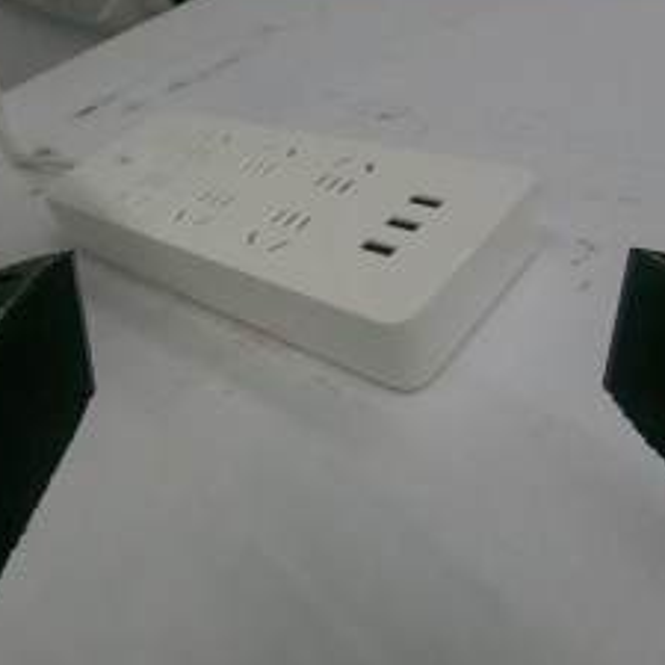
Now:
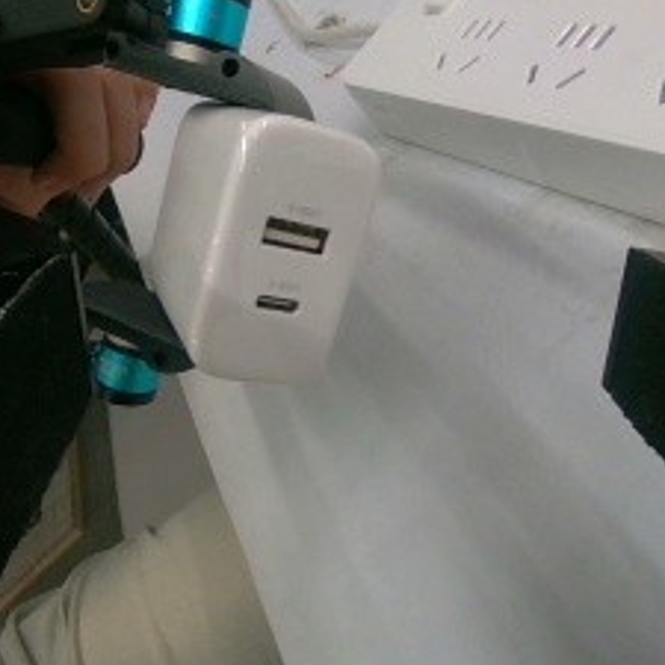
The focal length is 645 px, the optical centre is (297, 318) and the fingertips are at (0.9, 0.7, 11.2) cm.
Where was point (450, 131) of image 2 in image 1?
[121, 246]
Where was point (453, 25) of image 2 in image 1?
[136, 173]
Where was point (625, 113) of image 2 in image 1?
[228, 246]
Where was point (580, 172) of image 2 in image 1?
[202, 284]
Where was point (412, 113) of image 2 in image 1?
[95, 228]
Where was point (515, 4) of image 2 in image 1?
[179, 169]
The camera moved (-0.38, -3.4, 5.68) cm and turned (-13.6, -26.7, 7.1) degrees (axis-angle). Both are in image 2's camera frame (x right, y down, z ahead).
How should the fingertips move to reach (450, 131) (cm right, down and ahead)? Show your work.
In image 1: (121, 246)
Lens distortion: small
Corrected for the turn = (121, 246) rotated by (13.6, 26.7, -7.1) degrees = (409, 89)
Disparity in y = 89 - 131 = -42 px
Pixels from centre = 89 - 318 = -229 px
Depth = (focal length × move down - pixels from centre × move ahead) / disparity = (645 × (-3.4) - (-229) × 5.68) / (-42) = (-2193 - (-1300.72)) / (-42) = -892.28 / (-42) = 21.2 cm
Right of the camera = (x - centre x) × depth / focal length = (450 - 297) × 21.2 / 645 = 5.0 cm
Down from the camera = (y - centre y) × depth / focal length = (131 - 318) × 21.2 / 645 = -6.1 cm
From the fingertips = (right, down, depth) - fingertips = (5.0, -6.1, 21.2) - (0.9, 0.7, 11.2) = (4.1, -6.8, 10.0) cm
Between the fingers? no
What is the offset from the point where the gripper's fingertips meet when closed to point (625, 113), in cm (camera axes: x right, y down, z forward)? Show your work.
In image 1: (228, 246)
Lens distortion: small
Corrected for the turn = (228, 246) rotated by (13.6, 26.7, -7.1) degrees = (525, 62)
Disparity in x = 525 - 625 = -100 px
Pixels from centre = 525 - 297 = 228 px
Depth = (focal length × move right - pixels from centre × move ahead) / disparity = (645 × (-0.38) - 228 × 5.68) / (-100) = (-245.1 - 1295.04) / (-100) = -1540.14 / (-100) = 15.4 cm
Right of the camera = (x - centre x) × depth / focal length = (625 - 297) × 15.4 / 645 = 7.8 cm
Down from the camera = (y - centre y) × depth / focal length = (113 - 318) × 15.4 / 645 = -4.9 cm
From the fingertips = (right, down, depth) - fingertips = (7.8, -4.9, 15.4) - (0.9, 0.7, 11.2) = (6.9, -5.6, 4.2) cm
Between the fingers? no
